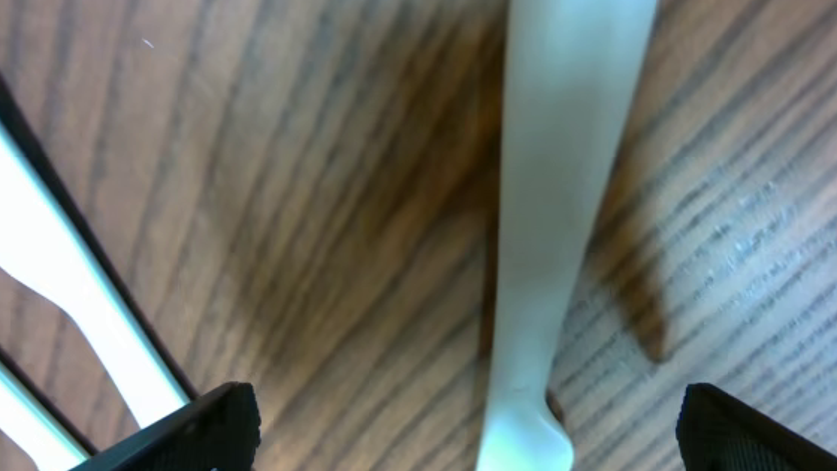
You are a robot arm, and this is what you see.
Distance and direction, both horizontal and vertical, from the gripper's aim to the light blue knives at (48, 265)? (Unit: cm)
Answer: 9.1 centimeters to the left, 2.1 centimeters up
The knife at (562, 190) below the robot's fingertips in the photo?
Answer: no
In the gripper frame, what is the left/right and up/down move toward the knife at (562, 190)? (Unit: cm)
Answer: 1.9 centimeters to the right, 4.0 centimeters up
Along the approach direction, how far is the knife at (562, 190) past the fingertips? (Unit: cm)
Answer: about 1.5 centimeters
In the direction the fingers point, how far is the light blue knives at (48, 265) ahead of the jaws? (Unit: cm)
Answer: about 2.1 centimeters
